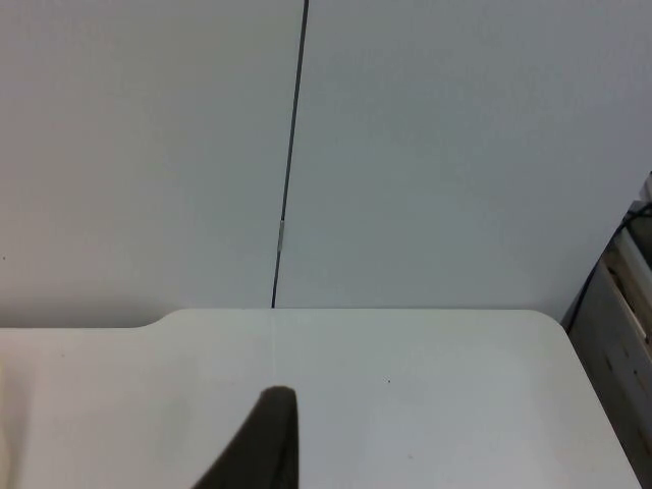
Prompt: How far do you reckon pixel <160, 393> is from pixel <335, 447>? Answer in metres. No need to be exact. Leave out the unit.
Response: 0.20

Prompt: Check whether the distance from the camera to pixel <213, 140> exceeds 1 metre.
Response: no

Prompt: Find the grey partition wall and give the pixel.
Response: <458, 153>

